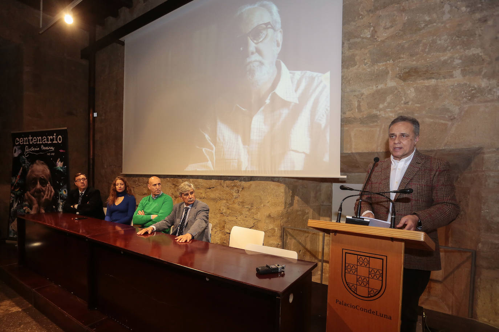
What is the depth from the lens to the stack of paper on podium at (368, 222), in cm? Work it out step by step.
Edge pixels: (345, 218), (390, 224)
Real span across the line of sight ≈ 25.0 cm
Span in pixels = √((390 - 345)² + (224 - 218)²) = 45 px
Focal length ≈ 280 px
Distance = focal length × real span / span in pixels = 280 × 25.0 / 45 = 155.6 cm
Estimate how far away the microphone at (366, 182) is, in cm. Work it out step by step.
Edge pixels: (376, 156), (356, 216)
Real span across the line of sight ≈ 40.8 cm
Span in pixels = √((376 - 356)² + (216 - 156)²) = 63 px
Distance = focal length × real span / span in pixels = 280 × 40.8 / 63 = 181.3 cm
